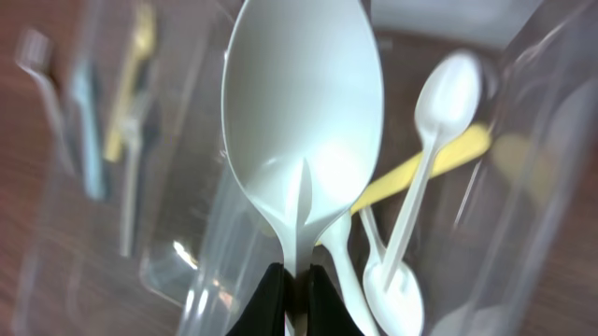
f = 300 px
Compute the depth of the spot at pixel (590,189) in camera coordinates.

19 cm.

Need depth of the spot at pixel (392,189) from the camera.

21 cm.

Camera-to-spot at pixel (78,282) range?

32 cm.

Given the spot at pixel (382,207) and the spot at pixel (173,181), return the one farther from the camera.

The spot at pixel (173,181).

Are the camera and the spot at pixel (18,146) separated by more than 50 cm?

Nope.

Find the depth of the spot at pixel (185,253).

28 cm.

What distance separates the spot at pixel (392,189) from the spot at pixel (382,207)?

2 cm.

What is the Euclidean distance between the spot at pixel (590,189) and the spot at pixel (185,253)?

31 cm.

